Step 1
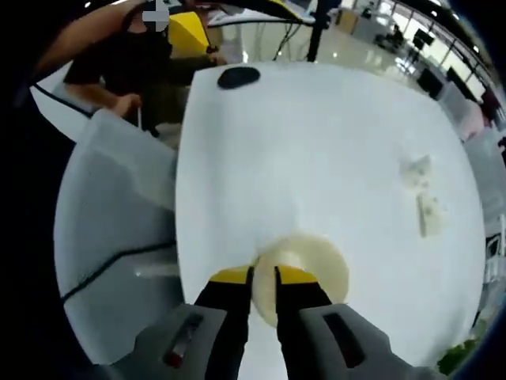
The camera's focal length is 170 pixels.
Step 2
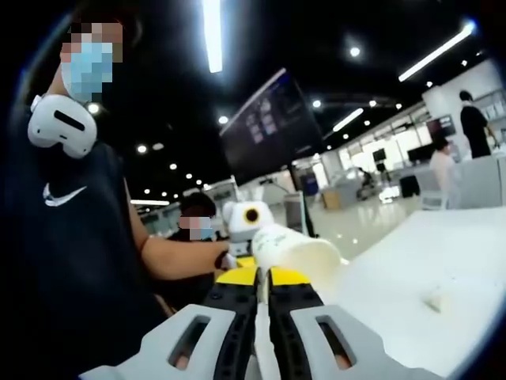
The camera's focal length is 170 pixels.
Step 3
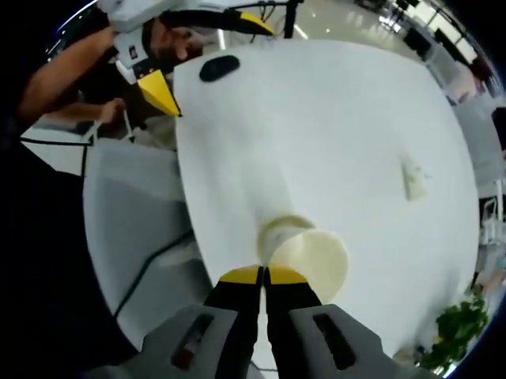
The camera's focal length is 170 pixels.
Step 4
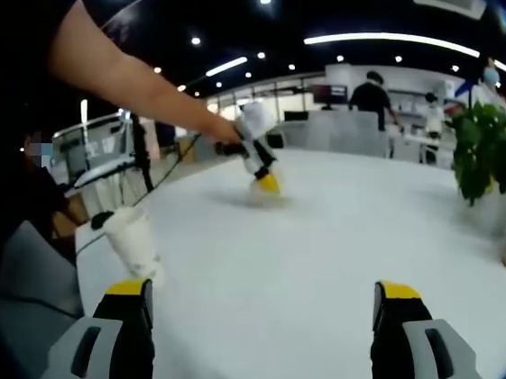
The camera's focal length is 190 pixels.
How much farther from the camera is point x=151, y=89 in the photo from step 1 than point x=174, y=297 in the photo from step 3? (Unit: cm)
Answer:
25.6 cm
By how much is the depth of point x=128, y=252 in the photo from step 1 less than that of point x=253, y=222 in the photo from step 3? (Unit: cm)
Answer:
10.5 cm
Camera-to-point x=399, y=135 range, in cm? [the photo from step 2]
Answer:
388.6 cm
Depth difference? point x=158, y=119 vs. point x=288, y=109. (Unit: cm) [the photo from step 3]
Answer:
71.6 cm
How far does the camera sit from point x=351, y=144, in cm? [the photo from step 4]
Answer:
98.6 cm
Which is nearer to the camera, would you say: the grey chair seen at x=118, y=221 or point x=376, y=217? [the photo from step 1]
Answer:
the grey chair seen at x=118, y=221
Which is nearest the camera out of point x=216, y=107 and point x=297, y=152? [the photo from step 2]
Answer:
point x=297, y=152
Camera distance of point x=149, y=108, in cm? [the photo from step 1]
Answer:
53.6 cm
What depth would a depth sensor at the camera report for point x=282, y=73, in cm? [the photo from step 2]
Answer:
51.5 cm
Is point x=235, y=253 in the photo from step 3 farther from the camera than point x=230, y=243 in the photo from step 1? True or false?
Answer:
true
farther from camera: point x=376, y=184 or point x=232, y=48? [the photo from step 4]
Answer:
point x=232, y=48
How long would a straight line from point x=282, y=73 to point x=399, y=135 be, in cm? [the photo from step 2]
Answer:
573.1 cm
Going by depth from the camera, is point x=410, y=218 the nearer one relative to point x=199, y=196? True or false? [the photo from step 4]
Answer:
true
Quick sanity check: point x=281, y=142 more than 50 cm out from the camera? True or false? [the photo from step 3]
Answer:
false
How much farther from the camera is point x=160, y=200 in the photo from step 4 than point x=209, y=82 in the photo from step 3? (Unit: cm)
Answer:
27.9 cm
